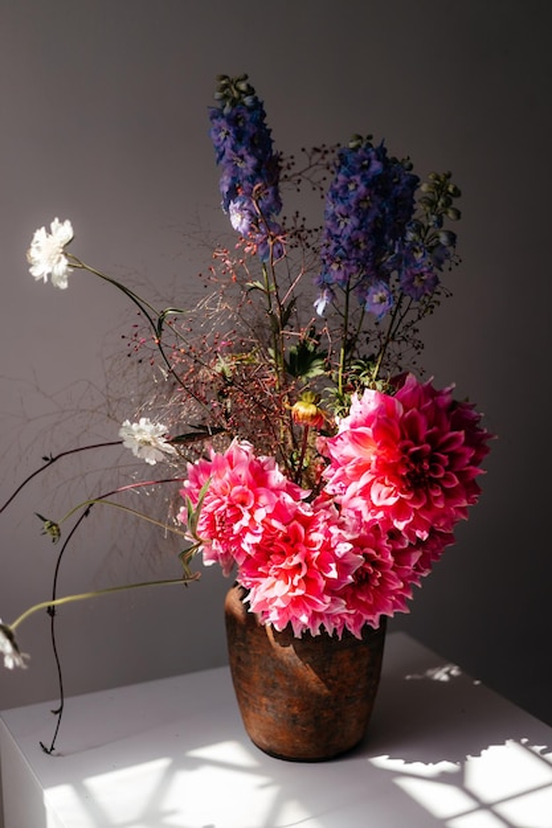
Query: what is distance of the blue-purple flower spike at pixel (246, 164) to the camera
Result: 180 cm
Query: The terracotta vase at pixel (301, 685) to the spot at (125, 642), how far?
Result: 53 cm
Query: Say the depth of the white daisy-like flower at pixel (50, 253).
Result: 178 cm
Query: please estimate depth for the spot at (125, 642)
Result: 237 cm
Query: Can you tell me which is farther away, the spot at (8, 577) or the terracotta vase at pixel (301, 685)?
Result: The spot at (8, 577)
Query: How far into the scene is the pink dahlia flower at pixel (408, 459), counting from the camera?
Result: 174 cm
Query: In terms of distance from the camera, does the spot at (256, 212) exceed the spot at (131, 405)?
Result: No
